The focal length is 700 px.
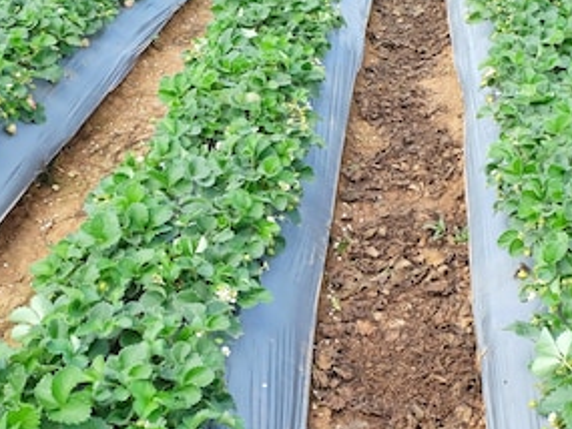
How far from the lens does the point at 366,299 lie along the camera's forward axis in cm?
404

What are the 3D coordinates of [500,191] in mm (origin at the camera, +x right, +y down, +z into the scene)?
(1152, -120, 3662)

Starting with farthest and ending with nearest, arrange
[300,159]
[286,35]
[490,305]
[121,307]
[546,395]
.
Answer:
[286,35] → [300,159] → [490,305] → [121,307] → [546,395]

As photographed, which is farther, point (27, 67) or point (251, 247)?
point (27, 67)

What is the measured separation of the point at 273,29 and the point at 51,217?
6.99 ft

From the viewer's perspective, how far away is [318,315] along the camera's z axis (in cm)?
390

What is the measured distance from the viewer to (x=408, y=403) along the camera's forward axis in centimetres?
345

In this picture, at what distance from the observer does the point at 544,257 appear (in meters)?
2.83

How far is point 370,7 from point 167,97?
352 centimetres

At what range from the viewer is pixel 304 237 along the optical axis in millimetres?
4105

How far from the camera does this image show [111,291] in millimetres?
3090

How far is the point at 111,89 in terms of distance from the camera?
619 centimetres

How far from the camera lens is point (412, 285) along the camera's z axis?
4104 mm

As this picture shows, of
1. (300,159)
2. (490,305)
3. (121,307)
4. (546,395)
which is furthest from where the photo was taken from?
(300,159)

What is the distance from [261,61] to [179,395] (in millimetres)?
2801

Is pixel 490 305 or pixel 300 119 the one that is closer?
pixel 490 305

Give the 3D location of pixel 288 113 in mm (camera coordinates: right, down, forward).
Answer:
(20, -645, 4497)

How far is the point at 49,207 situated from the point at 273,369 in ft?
7.91

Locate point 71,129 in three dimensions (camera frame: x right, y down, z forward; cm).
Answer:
(-157, -65, 559)

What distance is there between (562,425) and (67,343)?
1.81 meters

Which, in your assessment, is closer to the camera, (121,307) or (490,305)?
(121,307)

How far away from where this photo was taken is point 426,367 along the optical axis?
360 centimetres

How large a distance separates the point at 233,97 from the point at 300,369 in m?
1.77
